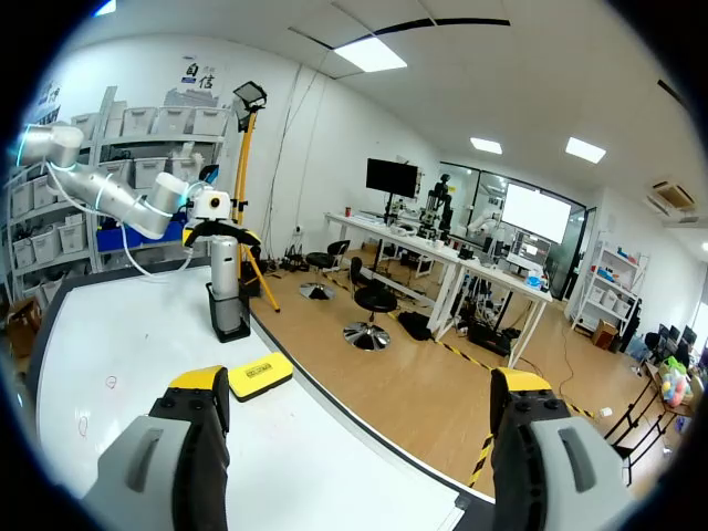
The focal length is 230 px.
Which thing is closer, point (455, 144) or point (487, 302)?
point (487, 302)

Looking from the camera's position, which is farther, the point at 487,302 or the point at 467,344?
the point at 487,302

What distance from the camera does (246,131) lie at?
1.519 metres

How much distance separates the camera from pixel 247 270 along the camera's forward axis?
6.745 feet

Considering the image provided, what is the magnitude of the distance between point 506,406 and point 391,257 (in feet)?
13.285

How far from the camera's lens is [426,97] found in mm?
2601

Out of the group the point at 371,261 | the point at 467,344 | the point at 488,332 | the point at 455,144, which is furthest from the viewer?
the point at 455,144

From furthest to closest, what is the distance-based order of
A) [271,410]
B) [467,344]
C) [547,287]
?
[467,344], [547,287], [271,410]

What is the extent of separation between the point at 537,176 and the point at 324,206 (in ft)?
15.848

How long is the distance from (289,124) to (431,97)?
6.647ft

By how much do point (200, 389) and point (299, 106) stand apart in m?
3.104

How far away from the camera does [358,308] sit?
2.242 meters

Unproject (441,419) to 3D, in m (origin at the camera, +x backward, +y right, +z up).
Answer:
(-1.117, 0.486, -0.883)

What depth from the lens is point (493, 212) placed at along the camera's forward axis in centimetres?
242.1

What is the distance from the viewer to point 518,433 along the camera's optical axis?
44mm

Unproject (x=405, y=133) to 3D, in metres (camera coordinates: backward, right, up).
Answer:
(-4.003, 0.905, 2.740)

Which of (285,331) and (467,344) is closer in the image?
(285,331)

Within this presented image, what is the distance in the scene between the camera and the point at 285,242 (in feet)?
9.618

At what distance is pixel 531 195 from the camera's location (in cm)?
149.3

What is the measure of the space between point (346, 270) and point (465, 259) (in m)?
1.725

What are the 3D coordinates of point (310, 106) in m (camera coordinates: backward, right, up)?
(-2.384, -0.631, 2.089)

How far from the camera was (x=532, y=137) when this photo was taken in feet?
8.002

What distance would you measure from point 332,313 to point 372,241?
2.478 m
